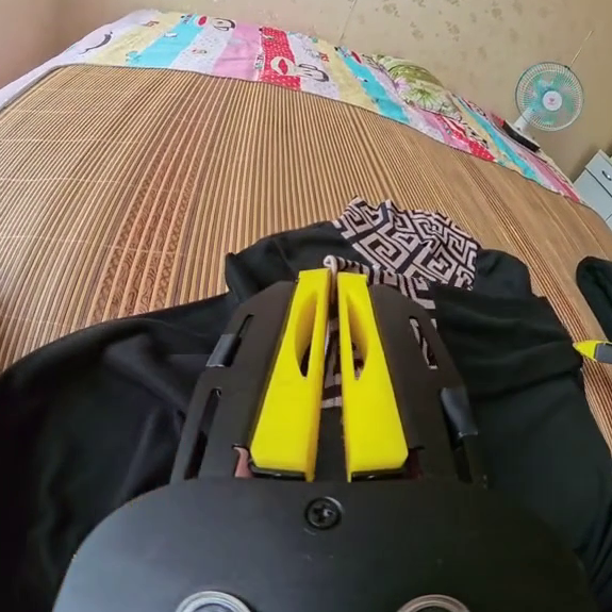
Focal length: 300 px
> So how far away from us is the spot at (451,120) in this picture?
Approximately 102.3 cm.
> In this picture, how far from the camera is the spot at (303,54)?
Approximately 93.1 cm.
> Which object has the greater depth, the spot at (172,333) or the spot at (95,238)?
The spot at (95,238).
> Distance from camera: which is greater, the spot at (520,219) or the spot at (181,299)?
The spot at (520,219).
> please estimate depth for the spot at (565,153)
Approximately 166.7 cm.
